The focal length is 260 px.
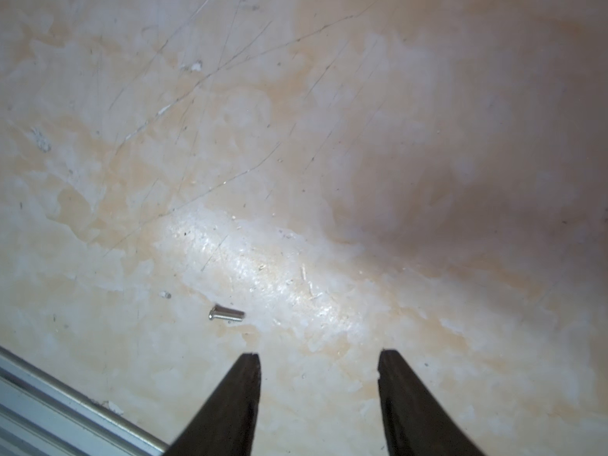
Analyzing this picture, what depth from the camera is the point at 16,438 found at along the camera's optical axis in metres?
0.223

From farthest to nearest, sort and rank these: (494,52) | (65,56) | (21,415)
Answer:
1. (21,415)
2. (65,56)
3. (494,52)

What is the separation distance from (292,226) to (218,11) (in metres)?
0.128

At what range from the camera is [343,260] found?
171 millimetres

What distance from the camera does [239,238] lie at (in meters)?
0.177

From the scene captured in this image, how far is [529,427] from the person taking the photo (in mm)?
174

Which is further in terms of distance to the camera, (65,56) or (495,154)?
(65,56)

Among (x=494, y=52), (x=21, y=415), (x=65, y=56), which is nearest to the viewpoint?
(x=494, y=52)

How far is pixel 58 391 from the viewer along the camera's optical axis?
212mm

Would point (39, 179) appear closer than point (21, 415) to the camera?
Yes

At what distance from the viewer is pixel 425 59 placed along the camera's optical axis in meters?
0.146

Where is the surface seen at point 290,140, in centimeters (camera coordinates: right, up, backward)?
(-0.8, 5.1, -16.3)

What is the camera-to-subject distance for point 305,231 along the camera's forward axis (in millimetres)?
171

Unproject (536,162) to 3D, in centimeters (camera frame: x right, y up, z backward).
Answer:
(13.8, 3.6, -14.7)

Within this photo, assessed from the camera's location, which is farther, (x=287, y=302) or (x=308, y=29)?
(x=287, y=302)

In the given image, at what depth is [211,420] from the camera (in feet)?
0.215

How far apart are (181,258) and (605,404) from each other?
299 mm

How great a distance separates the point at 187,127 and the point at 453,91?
0.164 meters

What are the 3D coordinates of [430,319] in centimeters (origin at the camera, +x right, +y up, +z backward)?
(8.4, -5.6, -17.0)

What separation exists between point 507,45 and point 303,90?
0.383ft

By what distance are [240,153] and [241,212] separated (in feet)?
0.117

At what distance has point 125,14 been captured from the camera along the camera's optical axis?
0.163 metres

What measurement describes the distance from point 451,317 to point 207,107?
0.661ft
